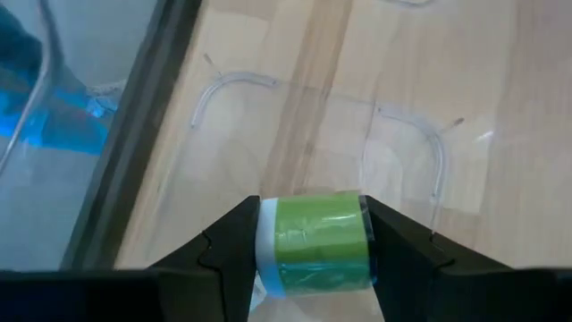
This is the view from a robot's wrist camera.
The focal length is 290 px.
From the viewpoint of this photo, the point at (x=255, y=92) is 17 cm away.
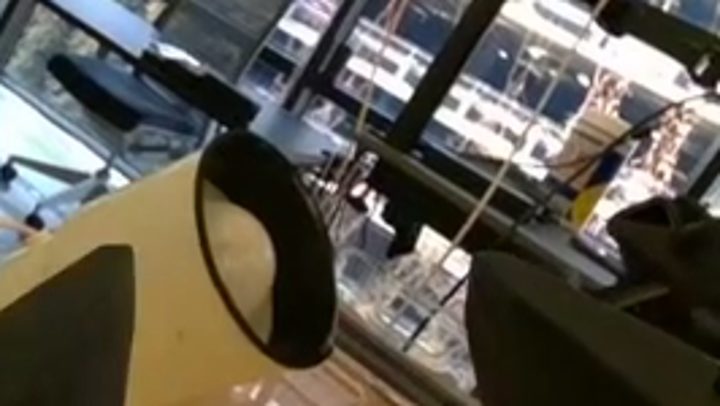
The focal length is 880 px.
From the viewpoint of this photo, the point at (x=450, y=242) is 125 cm away.
